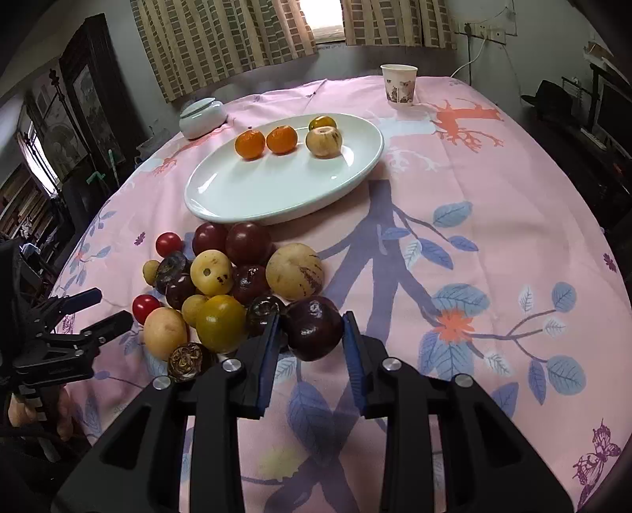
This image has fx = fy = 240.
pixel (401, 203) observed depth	8.6 inches.
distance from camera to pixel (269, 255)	8.1 inches.
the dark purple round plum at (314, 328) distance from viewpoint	4.1 inches.
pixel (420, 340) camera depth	5.4 inches.
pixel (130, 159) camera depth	49.7 inches.
